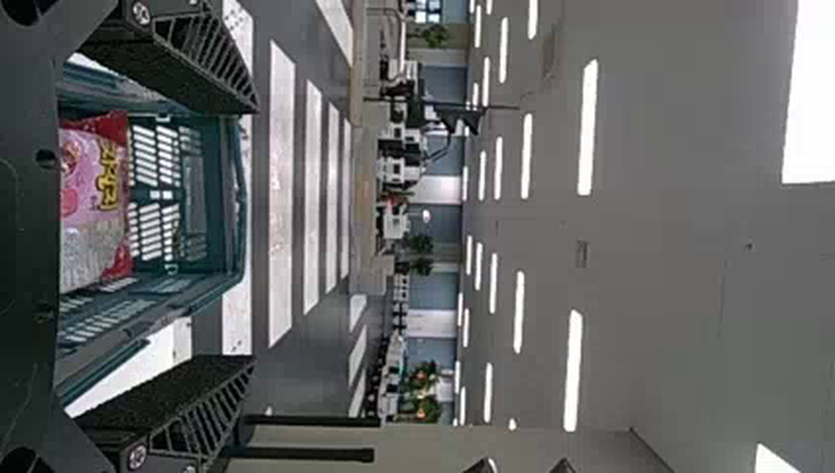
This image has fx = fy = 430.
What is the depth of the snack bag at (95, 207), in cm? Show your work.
Real size ≈ 16.4 cm
Edge pixels: (95, 119), (95, 282)
Size in pixels = 282 - 119 = 163 px
Distance = focal length * real size / size in pixels = 430 * 16.4 / 163 = 43.3 cm
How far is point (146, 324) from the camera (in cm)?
34.1
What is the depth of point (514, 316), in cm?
689.6
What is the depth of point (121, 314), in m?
0.370
